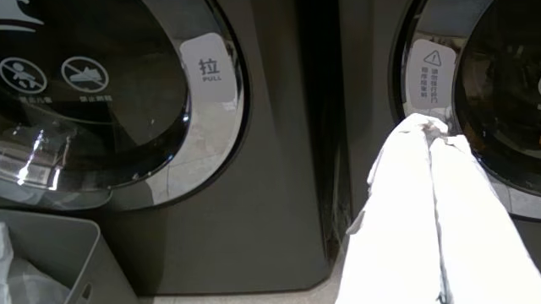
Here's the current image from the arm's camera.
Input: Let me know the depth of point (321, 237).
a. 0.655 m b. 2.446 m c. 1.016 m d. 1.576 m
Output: c
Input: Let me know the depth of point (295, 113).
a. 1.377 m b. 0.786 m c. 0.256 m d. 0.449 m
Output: b
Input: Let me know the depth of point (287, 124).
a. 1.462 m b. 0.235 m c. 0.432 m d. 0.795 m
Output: d
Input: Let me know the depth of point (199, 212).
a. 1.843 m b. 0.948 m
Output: b
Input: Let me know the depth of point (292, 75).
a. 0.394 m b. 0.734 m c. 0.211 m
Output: b
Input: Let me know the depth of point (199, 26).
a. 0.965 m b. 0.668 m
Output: b
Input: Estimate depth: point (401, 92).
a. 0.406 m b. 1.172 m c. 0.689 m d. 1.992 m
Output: c
